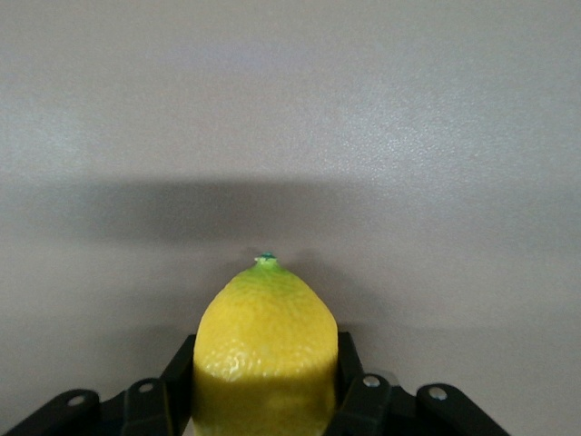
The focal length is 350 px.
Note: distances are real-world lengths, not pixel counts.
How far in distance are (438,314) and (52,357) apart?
191mm

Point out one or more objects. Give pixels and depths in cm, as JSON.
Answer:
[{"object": "lemon", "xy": [263, 355], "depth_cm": 11.0}]

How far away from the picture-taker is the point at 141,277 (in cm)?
16.8

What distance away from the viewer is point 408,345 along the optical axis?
16.5 cm

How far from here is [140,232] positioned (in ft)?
0.543

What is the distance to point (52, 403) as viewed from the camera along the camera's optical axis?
10.4cm

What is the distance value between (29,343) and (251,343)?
0.137 m

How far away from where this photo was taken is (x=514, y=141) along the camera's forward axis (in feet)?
0.499

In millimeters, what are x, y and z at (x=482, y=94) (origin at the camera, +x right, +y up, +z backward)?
(82, 54, -151)

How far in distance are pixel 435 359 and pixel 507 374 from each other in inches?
1.35

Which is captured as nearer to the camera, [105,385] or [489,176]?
[489,176]

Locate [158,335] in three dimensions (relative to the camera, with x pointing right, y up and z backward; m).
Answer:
(-0.066, -0.057, -0.171)

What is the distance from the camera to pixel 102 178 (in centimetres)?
16.4

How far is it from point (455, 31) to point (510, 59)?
0.087 feet

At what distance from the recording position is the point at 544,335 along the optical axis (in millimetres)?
161

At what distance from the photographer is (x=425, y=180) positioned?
0.156 meters
